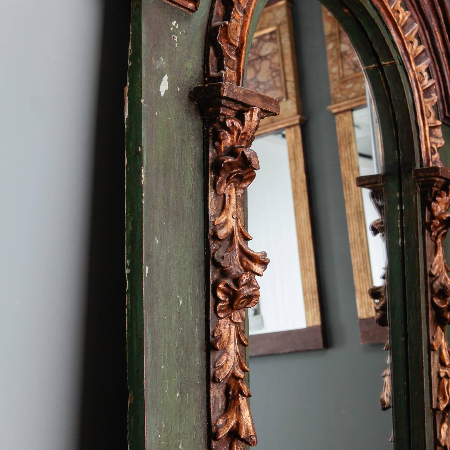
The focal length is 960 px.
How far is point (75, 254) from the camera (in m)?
1.121
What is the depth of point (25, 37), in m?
1.105
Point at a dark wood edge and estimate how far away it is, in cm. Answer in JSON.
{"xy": [237, 96], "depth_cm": 119.8}
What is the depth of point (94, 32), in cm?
116.5
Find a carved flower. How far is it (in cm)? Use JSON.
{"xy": [236, 295], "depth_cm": 118.4}
